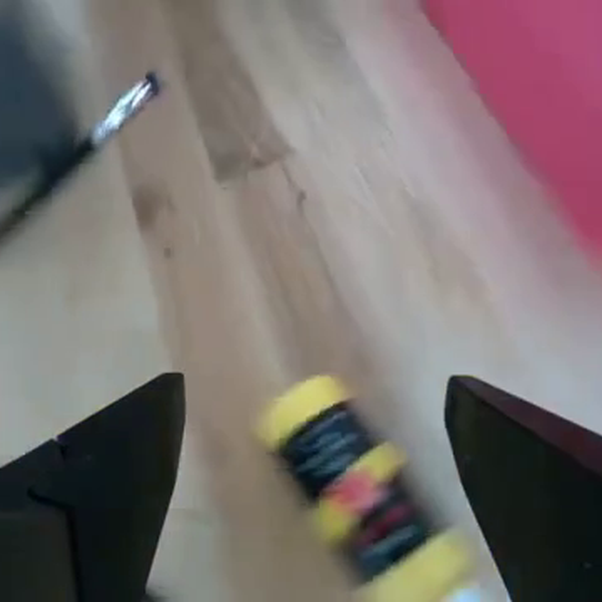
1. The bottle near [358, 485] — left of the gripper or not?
No.
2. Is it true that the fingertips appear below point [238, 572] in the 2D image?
No.
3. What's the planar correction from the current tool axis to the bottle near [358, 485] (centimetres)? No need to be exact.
Right by 2 centimetres / down by 7 centimetres.
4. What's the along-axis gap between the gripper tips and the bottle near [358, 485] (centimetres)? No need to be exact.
About 5 centimetres.
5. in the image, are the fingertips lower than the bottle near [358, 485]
No.
